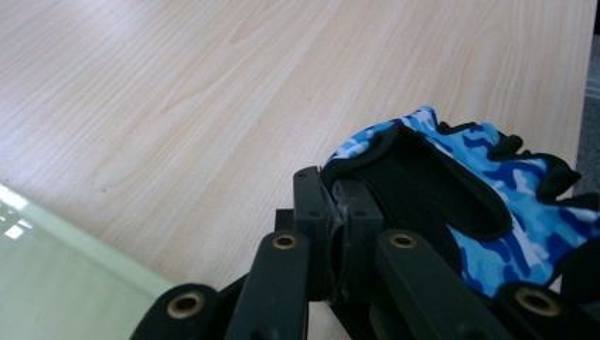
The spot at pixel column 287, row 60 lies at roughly 24.6 cm from the camera.
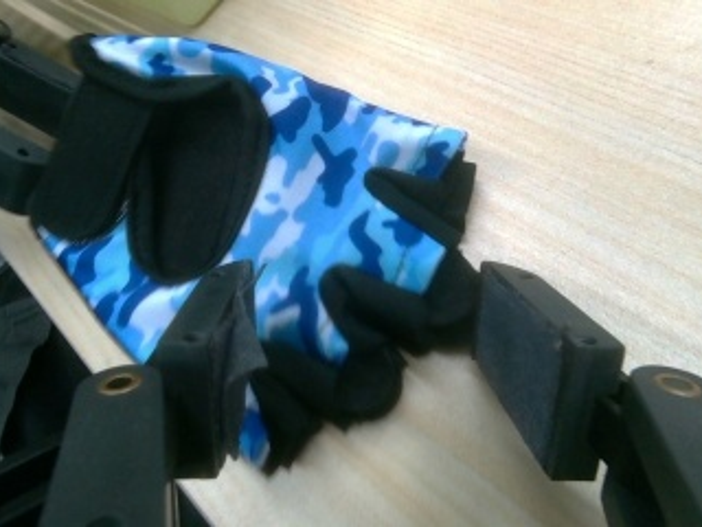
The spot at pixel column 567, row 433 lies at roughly 7.1 cm from the camera.
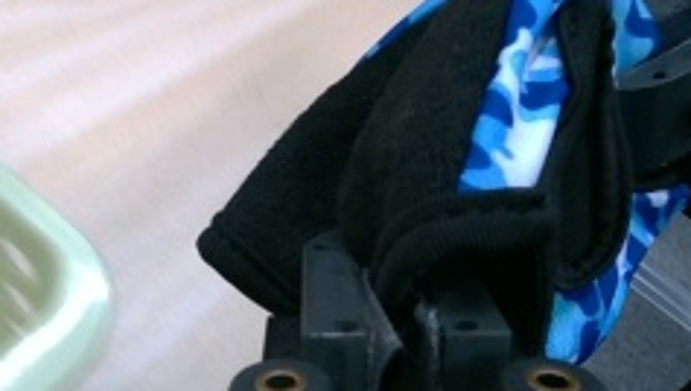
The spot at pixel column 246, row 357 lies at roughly 19.6 cm from the camera.
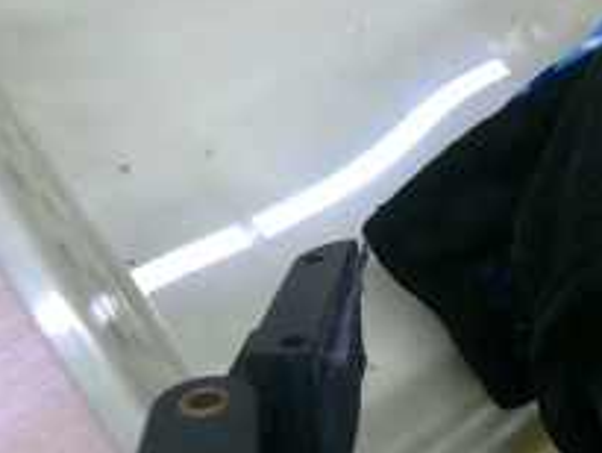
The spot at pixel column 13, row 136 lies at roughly 16.8 cm from the camera.
